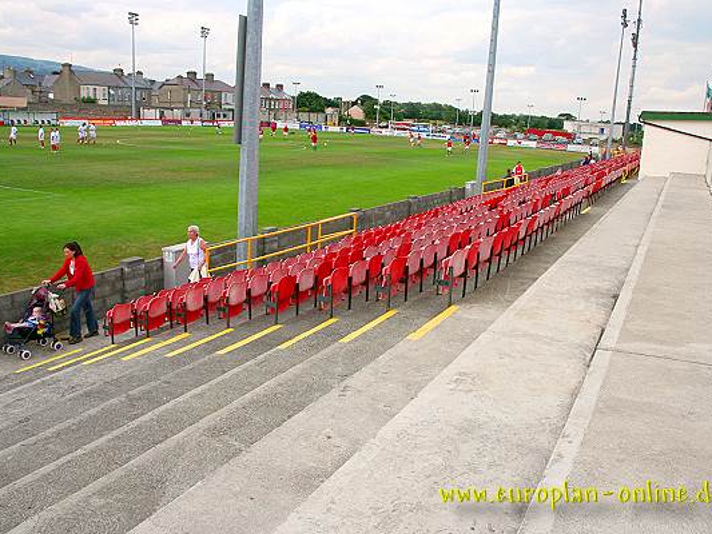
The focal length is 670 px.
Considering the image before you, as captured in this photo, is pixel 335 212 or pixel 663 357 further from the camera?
pixel 335 212

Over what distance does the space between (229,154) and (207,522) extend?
42211mm

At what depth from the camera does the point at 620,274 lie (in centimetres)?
1131

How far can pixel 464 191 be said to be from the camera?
26617 mm

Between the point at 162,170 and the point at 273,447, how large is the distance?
1179 inches

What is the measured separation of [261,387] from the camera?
671cm

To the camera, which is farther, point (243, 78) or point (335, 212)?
point (335, 212)

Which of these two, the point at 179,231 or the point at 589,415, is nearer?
the point at 589,415

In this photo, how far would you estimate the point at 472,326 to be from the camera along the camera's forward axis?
8.94 metres

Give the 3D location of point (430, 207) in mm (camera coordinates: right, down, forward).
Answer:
(2642, -2098, 23434)

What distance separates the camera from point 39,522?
13.9 ft

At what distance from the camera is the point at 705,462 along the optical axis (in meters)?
4.65

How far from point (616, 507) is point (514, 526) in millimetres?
666

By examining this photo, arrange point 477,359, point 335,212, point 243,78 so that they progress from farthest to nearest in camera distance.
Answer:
1. point 335,212
2. point 243,78
3. point 477,359

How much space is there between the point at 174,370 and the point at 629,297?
6.23 m

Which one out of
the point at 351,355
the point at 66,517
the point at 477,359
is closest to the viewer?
the point at 66,517

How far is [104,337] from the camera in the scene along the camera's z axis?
1060cm

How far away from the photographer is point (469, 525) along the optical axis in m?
3.90

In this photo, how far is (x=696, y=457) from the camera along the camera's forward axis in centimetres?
472

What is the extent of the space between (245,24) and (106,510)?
33.5 feet

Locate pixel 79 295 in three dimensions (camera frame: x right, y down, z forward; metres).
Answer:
(-4.19, 0.43, 10.17)

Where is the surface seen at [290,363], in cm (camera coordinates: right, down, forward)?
(-78, 116, 798)

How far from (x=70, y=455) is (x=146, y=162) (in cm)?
3325
